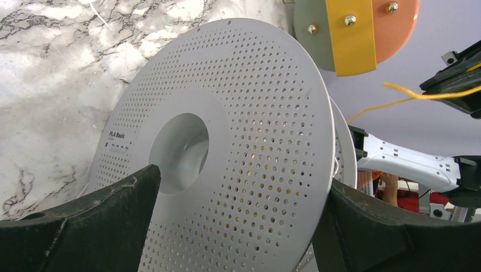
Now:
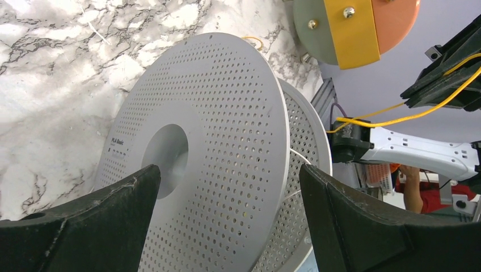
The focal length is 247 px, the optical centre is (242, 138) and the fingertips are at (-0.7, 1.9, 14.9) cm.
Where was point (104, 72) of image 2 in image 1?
[104, 60]
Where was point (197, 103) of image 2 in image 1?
[218, 89]
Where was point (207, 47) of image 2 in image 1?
[225, 33]
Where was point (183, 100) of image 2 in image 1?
[199, 87]
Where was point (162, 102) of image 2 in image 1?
[173, 91]
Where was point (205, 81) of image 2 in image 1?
[225, 67]
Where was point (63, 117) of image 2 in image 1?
[56, 106]
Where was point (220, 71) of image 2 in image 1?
[243, 55]
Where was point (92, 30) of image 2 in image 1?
[94, 13]
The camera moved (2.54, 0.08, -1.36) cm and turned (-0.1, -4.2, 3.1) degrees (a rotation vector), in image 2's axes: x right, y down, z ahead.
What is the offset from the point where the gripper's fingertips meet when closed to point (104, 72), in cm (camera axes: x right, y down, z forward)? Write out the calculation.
Same point in image 1: (104, 60)
Lens distortion: small
Without the rotation = (104, 60) rotated by (0.1, 4.2, -3.1) degrees = (123, 69)
Disparity in x = 123 − 104 = 19 px
Pixels from centre = 123 − 242 = -119 px
Depth = (focal length × move right − pixels from centre × move ahead) / disparity = (247 × 2.54 − (-119) × (-1.36)) / 19 = (627.38 − 161.84) / 19 = 465.54 / 19 = 24.5 cm
Right of the camera ≈ -13.9 cm
Down from the camera ≈ -6.6 cm
Offset = (right, down, depth) − fingertips = (-13.9, -6.6, 24.5) − (-0.7, 1.9, 14.9) = (-13.2, -8.5, 9.6) cm
Would closing now pinch that exact spot? no
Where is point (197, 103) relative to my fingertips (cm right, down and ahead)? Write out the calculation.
Same point in image 1: (218, 89)
Lens distortion: small
Without the rotation = (218, 89) rotated by (0.1, 4.2, -3.1) degrees = (234, 90)
Disparity in x = 234 − 197 = 37 px
Pixels from centre = 234 − 242 = -8 px
Depth = (focal length × move right − pixels from centre × move ahead) / disparity = (247 × 2.54 − (-8) × (-1.36)) / 37 = (627.38 − 10.88) / 37 = 616.5 / 37 = 16.7 cm
Right of the camera = (x − centre x) × depth / focal length = (197 − 242) × 16.7 / 247 = -3.0 cm
Down from the camera = (y − centre y) × depth / focal length = (103 − 138) × 16.7 / 247 = -2.4 cm
Offset = (right, down, depth) − fingertips = (-3.0, -2.4, 16.7) − (-0.7, 1.9, 14.9) = (-2.3, -4.3, 1.8) cm
Would closing now pinch that exact spot? no
